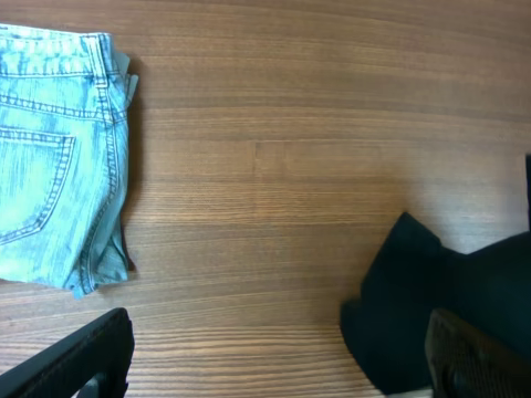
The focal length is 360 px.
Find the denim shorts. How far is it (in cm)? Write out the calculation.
Location: (32, 86)
Edges: (20, 281), (33, 28)
Size in the image = √((33 - 20)² + (281 - 28)²) = 253 px
Real size ≈ 26.4 cm
Depth = focal length · real size / size in the image = 360 · 26.4 / 253 = 37.6 cm
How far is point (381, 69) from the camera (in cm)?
49.8
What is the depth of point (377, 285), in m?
0.440
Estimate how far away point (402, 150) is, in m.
0.488
